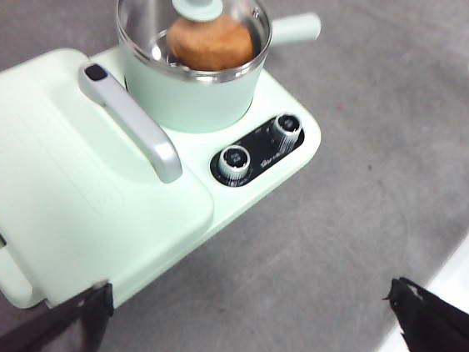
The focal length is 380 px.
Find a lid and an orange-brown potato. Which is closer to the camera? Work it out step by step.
Lid: pixel (84, 214), depth ~ 33.7 cm
Orange-brown potato: pixel (216, 45), depth ~ 39.8 cm
Compare the depths: 33.7 < 39.8
Closer: lid
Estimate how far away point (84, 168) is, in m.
0.356
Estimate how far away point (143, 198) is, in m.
0.353
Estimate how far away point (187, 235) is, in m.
0.350
